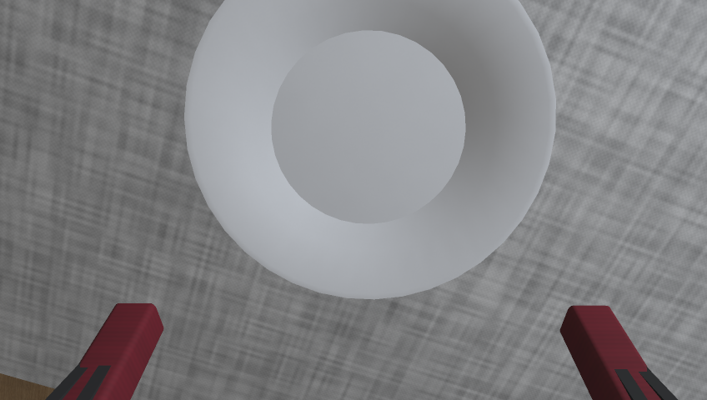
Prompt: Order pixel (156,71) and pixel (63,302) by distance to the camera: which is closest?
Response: Pixel (156,71).

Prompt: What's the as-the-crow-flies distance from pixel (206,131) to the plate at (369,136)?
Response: 3.0 in.

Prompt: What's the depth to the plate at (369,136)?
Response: 8.1 in.

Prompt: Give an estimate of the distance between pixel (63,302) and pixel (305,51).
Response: 7.9 in.

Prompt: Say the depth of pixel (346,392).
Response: 10.4 in.

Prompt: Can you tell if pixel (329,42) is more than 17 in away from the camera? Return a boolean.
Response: False

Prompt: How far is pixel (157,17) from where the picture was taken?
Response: 7.7 in.

